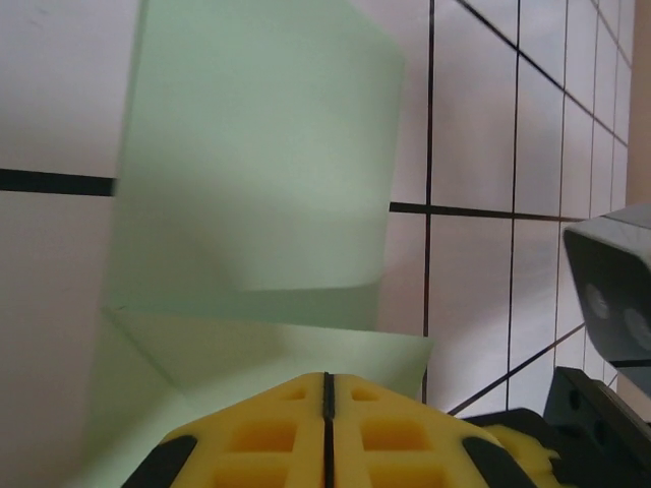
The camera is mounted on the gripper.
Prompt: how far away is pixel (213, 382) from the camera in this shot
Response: I'd estimate 4.1 inches.

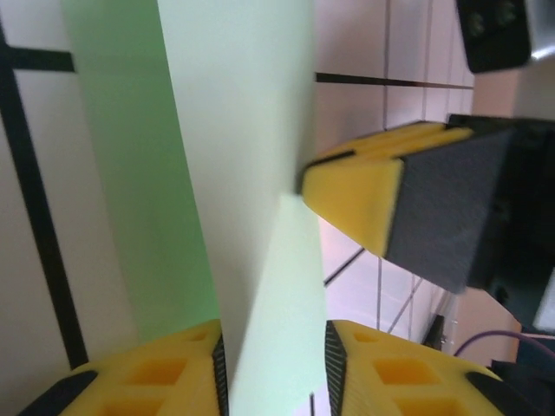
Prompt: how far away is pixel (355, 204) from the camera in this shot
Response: I'd estimate 4.7 inches.

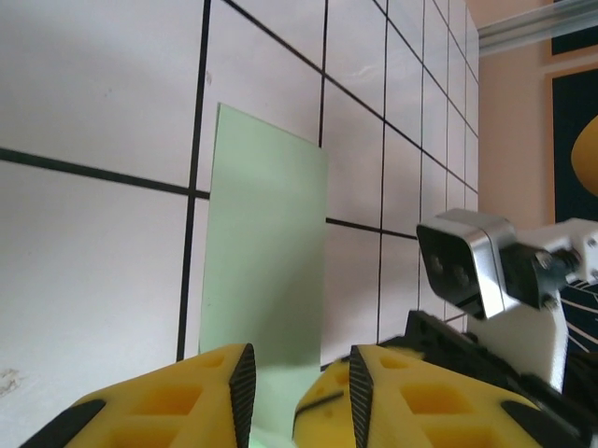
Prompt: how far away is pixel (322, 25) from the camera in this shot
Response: I'd estimate 10.0 inches.

